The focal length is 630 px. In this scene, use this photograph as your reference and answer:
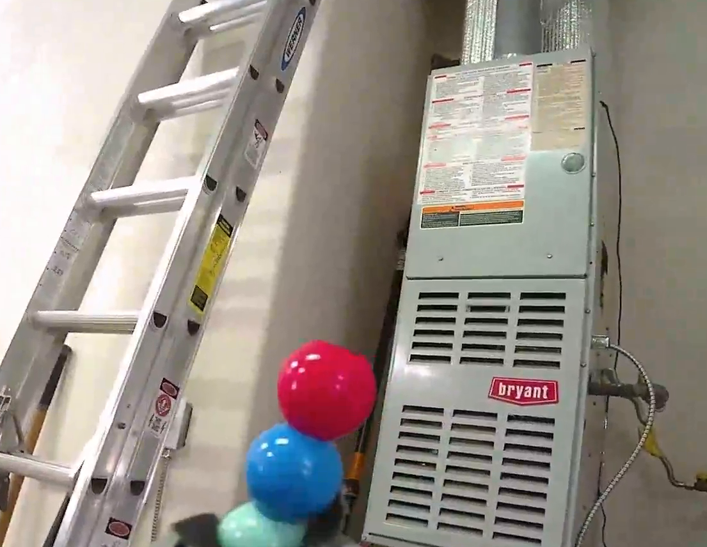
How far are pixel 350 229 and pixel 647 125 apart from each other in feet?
3.31

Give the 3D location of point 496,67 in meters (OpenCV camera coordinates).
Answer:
(0.302, -0.436, 1.376)

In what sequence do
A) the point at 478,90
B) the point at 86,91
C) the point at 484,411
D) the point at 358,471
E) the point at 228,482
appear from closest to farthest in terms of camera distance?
the point at 484,411, the point at 228,482, the point at 478,90, the point at 358,471, the point at 86,91

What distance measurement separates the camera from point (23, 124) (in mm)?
2008

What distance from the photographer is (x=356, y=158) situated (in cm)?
176.5

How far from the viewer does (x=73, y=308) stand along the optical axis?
129.3 centimetres

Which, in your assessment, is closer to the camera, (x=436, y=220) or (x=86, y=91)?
(x=436, y=220)

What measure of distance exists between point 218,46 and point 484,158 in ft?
2.76

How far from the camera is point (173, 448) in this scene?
1263 millimetres

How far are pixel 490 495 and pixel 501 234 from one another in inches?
19.16

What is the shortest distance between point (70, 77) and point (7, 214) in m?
0.51

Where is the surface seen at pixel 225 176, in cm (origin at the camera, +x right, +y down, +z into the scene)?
(-24.8, -20.0, 124.1)

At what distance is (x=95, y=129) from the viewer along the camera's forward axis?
1820 mm

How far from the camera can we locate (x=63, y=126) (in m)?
1.90

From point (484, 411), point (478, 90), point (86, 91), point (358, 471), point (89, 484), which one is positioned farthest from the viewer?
point (86, 91)

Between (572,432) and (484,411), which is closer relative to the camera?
(572,432)

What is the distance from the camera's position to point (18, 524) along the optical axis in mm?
1391

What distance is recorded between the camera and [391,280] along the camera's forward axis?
2.00 m

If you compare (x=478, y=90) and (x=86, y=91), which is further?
(x=86, y=91)

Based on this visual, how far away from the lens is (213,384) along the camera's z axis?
1.32m

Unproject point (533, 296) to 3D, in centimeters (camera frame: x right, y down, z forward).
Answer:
(32.4, 3.5, 115.2)

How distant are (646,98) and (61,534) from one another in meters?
2.05

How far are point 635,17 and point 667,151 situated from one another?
535 mm
